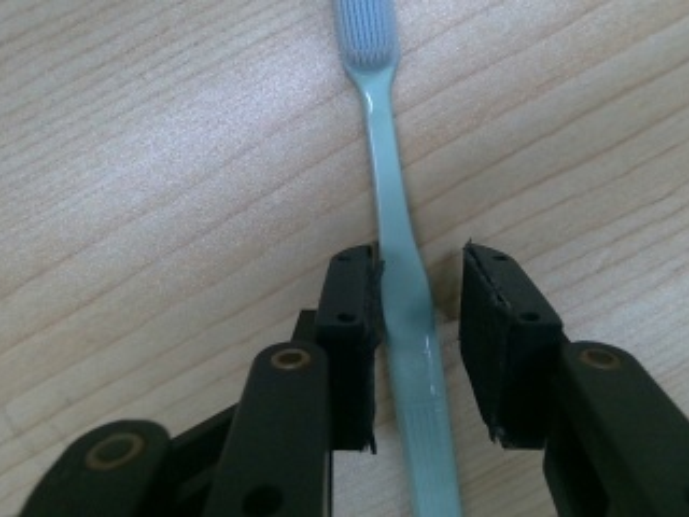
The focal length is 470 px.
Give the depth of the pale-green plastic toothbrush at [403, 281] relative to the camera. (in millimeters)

about 102 millimeters

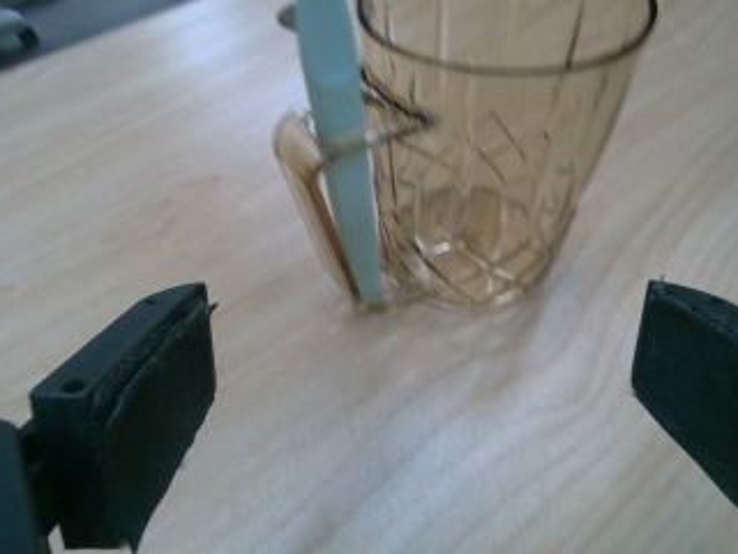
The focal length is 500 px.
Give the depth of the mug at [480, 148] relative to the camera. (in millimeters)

about 127 millimeters

